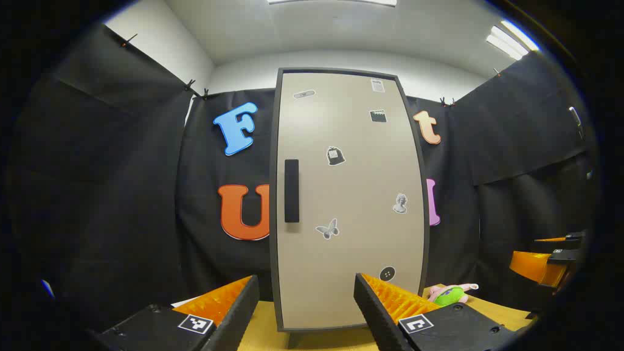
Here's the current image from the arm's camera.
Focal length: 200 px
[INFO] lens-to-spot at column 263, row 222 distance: 795 millimetres
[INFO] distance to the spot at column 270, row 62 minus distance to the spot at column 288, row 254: 1273 millimetres
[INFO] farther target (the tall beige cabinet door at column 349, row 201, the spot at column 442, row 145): the spot at column 442, row 145
